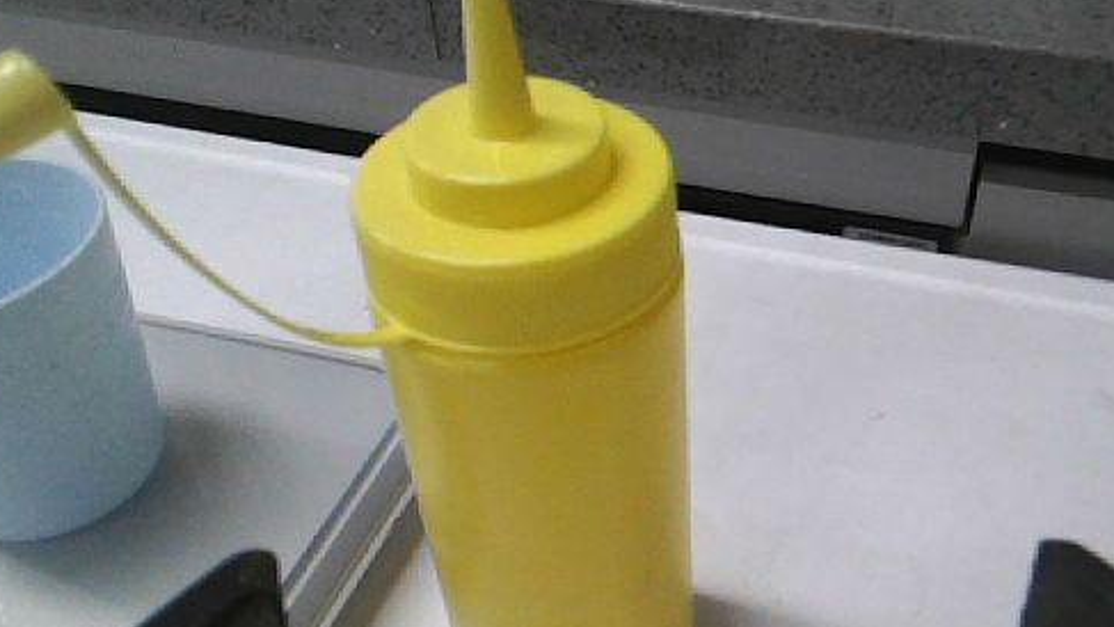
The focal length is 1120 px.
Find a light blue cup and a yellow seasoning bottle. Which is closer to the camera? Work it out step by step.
Light blue cup: at (44, 401), depth ≈ 27.4 cm
Yellow seasoning bottle: at (515, 207), depth ≈ 19.2 cm
Comparison: 19.2 < 27.4
Closer to the camera: yellow seasoning bottle
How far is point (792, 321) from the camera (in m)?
0.429
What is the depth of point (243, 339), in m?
0.374
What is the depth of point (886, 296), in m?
0.440
